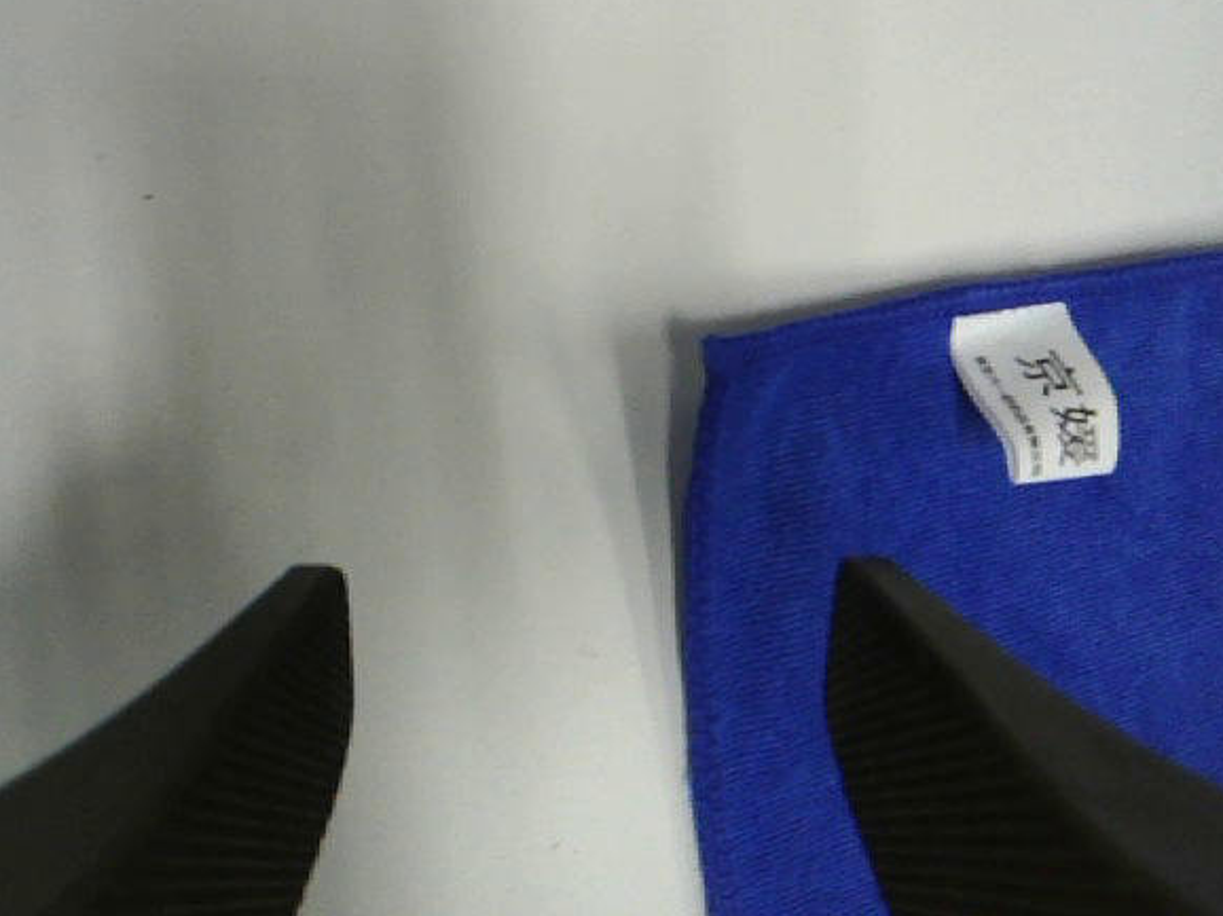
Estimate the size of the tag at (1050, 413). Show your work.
Actual span ≈ 3.3 cm
Edges: (1000, 312), (1082, 476)
Apparent span = sqrt((1082 - 1000)^2 + (476 - 312)^2) = 183 px
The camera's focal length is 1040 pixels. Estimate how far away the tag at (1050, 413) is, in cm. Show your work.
Distance = focal length * actual span / apparent span = 1040 * 3.3 / 183 = 18.8 cm
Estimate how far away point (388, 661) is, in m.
0.17
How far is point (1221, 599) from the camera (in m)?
0.22
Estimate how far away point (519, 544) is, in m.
0.17
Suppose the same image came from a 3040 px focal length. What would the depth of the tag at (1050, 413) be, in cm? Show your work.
Distance = focal length * actual span / apparent span = 3040 * 3.3 / 183 = 54.8 cm
